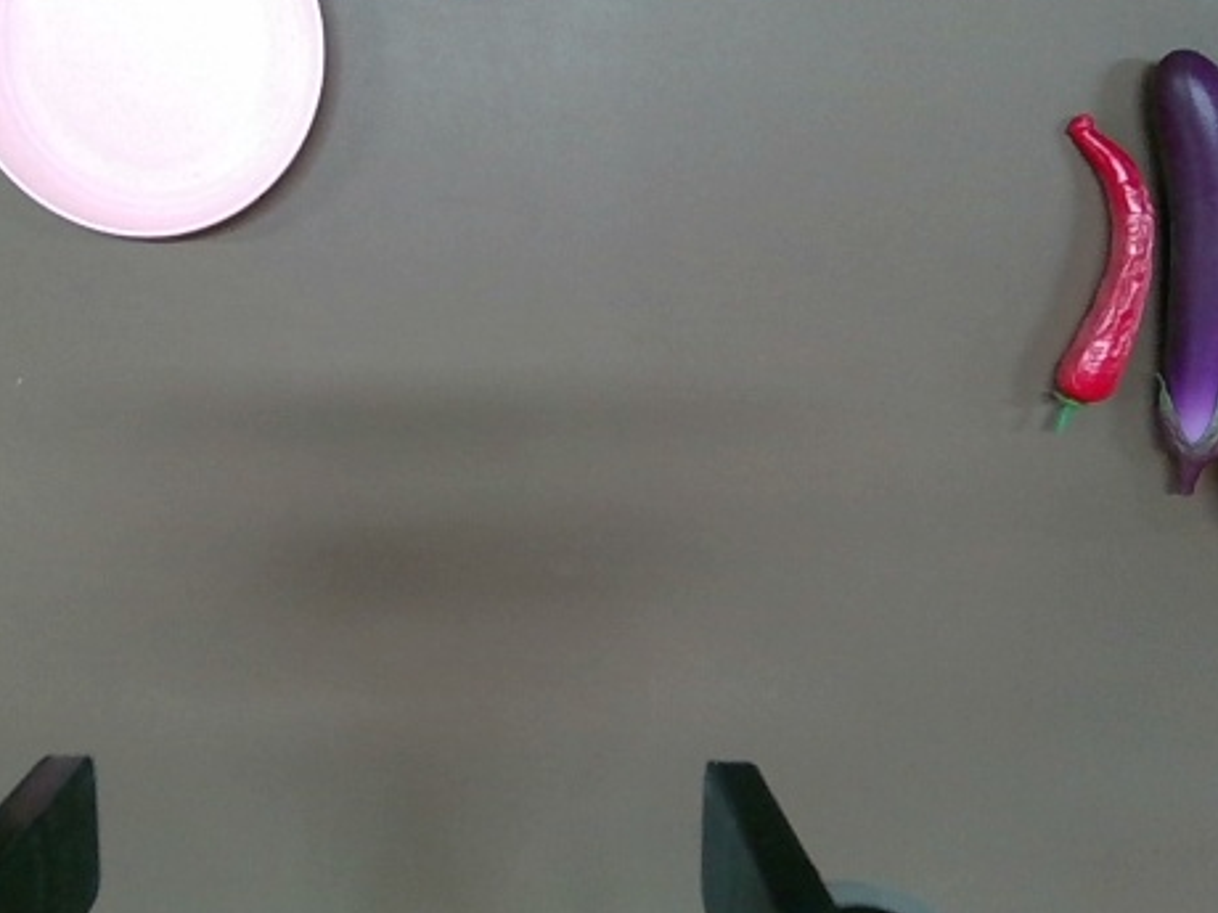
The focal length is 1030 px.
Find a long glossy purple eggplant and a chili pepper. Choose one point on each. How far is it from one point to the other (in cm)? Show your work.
Long glossy purple eggplant: pixel (1206, 144), depth ≈ 53.5 cm
Chili pepper: pixel (1092, 363), depth ≈ 56.9 cm
Offset across the image ≈ 12.2 cm
Depth offset = 56.9 - 53.5 = 3.4 cm
Distance = sqrt(offset across the image^2 + depth offset^2) = sqrt(12.2^2 + 3.4^2) = 12.7 cm
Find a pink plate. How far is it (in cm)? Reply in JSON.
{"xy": [133, 6], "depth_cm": 54.6}
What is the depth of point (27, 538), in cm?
61.7
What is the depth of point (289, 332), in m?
0.589
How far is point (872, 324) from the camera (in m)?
0.588
